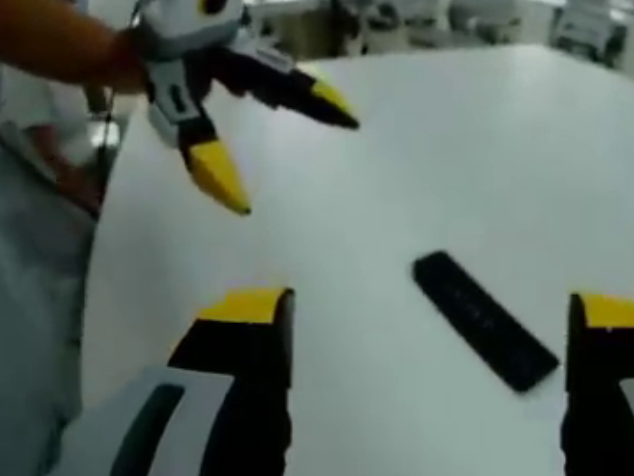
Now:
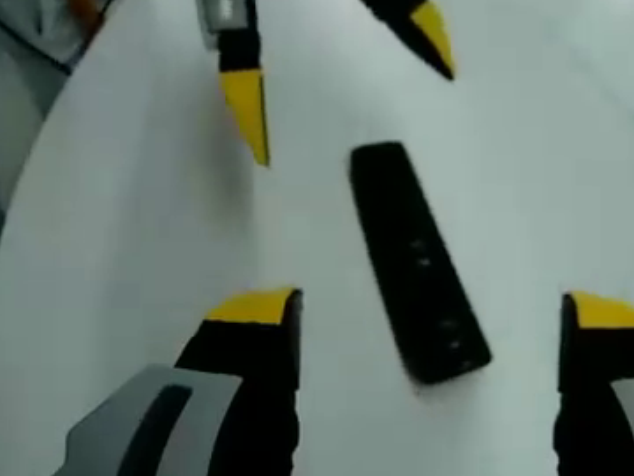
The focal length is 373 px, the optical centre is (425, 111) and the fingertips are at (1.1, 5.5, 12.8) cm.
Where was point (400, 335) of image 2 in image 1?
[488, 360]
